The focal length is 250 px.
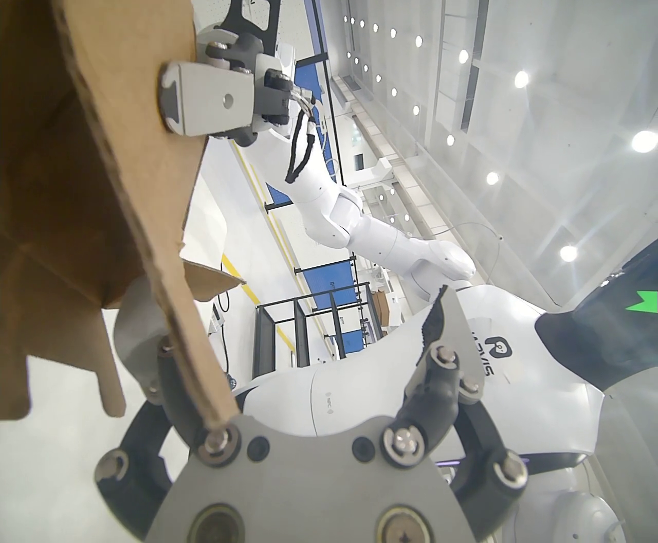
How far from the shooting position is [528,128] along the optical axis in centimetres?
290.2

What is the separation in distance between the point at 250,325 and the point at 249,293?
29.1cm

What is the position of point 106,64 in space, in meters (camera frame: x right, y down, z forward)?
(-0.043, -0.044, 0.046)

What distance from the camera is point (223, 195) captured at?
86.71 inches

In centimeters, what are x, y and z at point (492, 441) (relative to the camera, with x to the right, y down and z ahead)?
(5.2, 4.8, 6.8)

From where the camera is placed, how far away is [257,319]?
225.3cm

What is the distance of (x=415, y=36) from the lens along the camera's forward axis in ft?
13.57

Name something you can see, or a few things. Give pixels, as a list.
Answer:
- carton panel [76,180]

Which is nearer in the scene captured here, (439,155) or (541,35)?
(541,35)

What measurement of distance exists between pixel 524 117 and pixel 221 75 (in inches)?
171.27

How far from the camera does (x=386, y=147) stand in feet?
19.02

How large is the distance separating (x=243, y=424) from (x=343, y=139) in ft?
21.48

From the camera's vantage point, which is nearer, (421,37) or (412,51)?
(421,37)

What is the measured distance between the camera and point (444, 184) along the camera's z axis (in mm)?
4781

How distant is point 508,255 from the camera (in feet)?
12.46

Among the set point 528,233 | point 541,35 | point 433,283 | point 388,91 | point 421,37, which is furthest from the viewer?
point 388,91

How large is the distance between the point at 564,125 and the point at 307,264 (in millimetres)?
3609

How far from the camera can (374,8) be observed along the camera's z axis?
4726 mm
